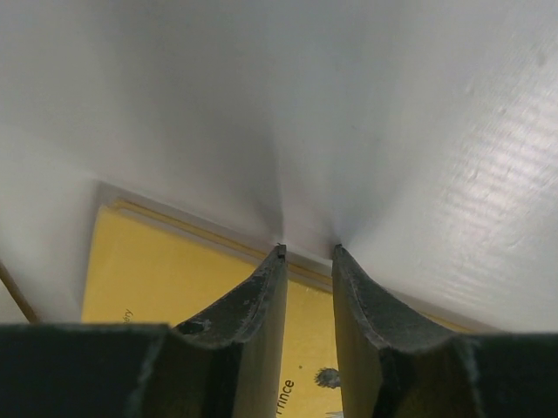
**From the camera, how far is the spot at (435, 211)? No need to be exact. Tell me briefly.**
The spot at (435, 211) sits about 12 cm away.

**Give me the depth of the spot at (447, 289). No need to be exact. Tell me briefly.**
The depth is 14 cm.

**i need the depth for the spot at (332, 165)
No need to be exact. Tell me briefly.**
The camera is 12 cm from the spot at (332, 165).

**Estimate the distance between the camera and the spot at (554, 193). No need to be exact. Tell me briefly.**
It's roughly 10 cm from the lens.

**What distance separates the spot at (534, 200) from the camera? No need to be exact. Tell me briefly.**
Looks like 11 cm.

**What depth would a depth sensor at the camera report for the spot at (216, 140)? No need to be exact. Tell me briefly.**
Roughly 13 cm from the viewpoint.

